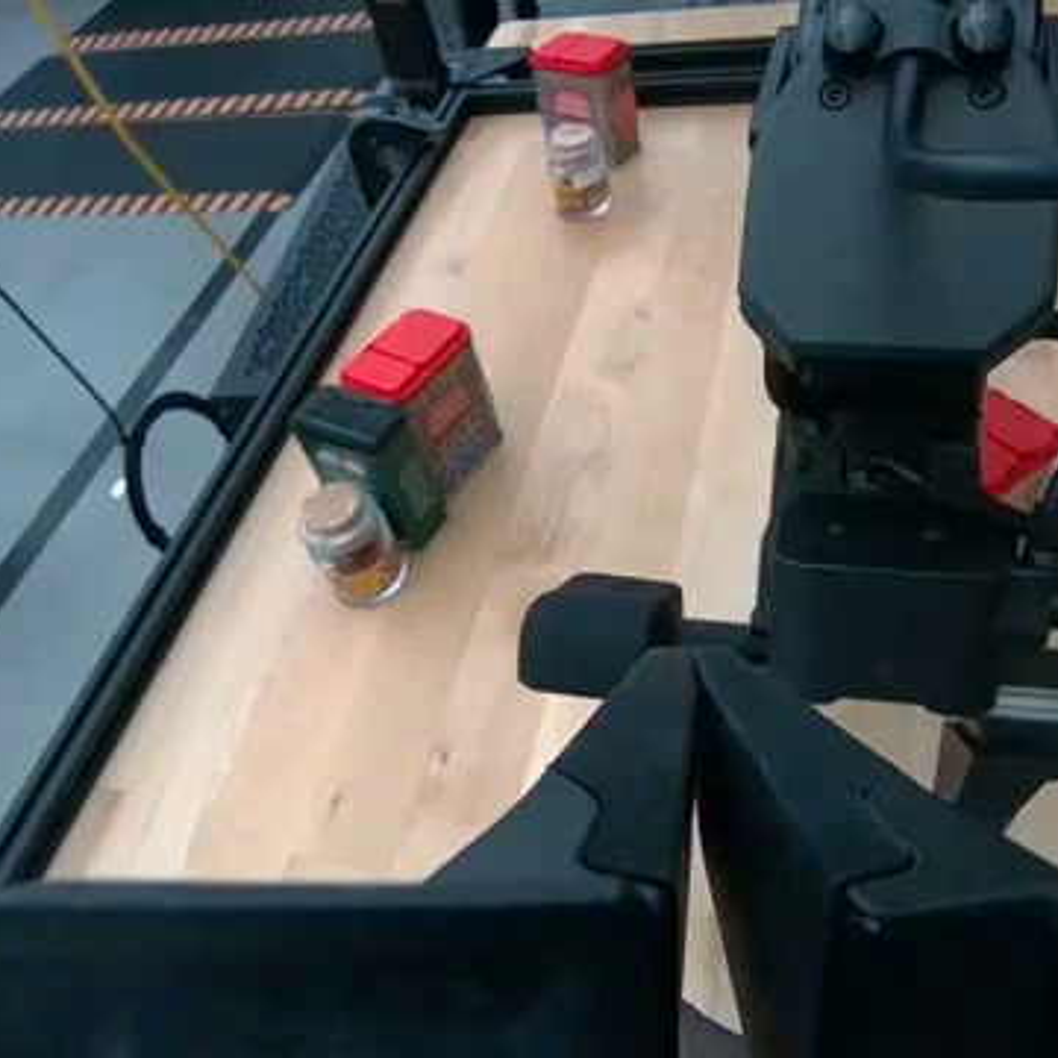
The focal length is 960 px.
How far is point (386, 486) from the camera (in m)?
0.470
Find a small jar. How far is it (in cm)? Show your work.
Position in the image: (348, 542)
Edges: (318, 488), (385, 599)
Span in pixels = √((385 − 318)² + (599 − 488)²) = 130 px
Physical span ≈ 6.5 cm
Depth = focal length × physical span / span in pixels = 960 × 6.5 / 130 = 48.0 cm
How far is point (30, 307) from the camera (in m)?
2.372
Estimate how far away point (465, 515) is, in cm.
52.1
